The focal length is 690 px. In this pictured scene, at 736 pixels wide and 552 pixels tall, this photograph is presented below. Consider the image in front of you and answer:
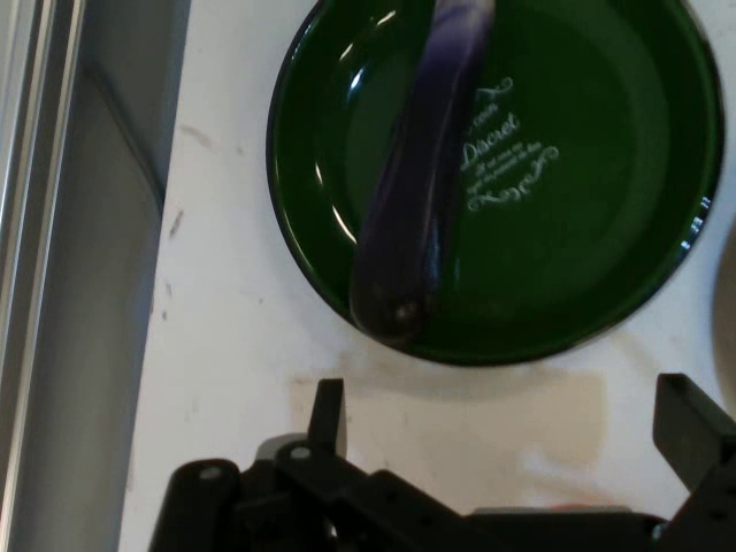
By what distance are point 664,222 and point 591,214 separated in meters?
0.035

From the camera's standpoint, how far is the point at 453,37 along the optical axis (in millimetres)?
356

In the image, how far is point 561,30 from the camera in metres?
0.364

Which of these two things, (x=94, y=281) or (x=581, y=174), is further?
(x=94, y=281)

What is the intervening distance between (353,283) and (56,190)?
0.909 ft

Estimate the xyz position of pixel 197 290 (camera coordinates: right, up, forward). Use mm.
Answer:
(-104, -9, 422)

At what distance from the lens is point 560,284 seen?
0.357 m

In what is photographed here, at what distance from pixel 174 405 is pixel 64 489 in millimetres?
218

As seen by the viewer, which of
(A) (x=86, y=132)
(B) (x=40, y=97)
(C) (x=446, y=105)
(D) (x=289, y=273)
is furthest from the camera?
(A) (x=86, y=132)

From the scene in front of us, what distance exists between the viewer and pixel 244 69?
421 mm

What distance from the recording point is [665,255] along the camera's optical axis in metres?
0.328

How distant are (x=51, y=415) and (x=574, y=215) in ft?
1.388

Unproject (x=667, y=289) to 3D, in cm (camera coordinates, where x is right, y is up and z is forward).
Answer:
(14.8, -0.7, 34.9)

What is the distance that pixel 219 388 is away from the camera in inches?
16.34

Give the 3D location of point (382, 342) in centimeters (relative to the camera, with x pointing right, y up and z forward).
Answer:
(0.7, -3.4, 35.1)

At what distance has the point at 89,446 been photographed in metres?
0.600

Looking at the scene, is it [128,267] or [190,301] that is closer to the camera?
[190,301]

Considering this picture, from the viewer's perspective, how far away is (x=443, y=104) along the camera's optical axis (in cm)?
35.1

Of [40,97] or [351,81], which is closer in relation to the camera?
[351,81]

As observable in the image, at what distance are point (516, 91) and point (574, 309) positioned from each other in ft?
0.392

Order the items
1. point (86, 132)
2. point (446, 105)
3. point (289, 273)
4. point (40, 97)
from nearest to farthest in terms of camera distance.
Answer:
point (446, 105) → point (289, 273) → point (40, 97) → point (86, 132)

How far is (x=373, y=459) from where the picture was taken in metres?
0.386
